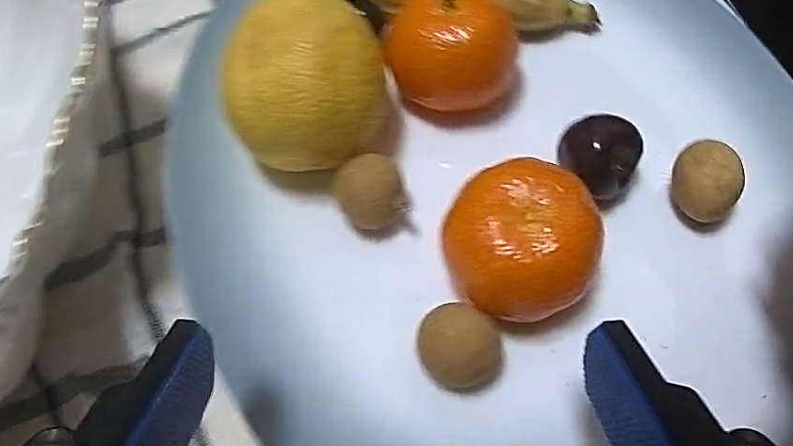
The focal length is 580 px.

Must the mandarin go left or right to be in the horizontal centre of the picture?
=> Left.
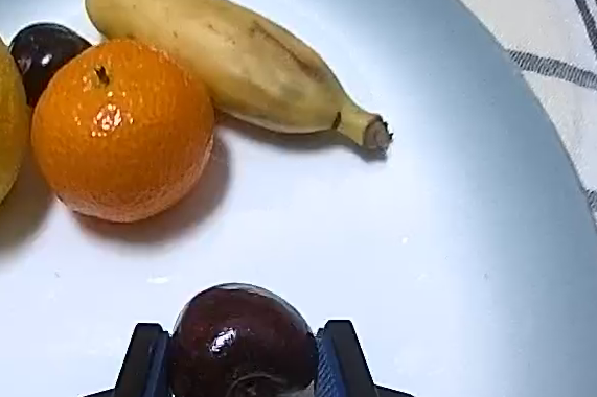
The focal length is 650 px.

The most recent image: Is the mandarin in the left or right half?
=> Left.
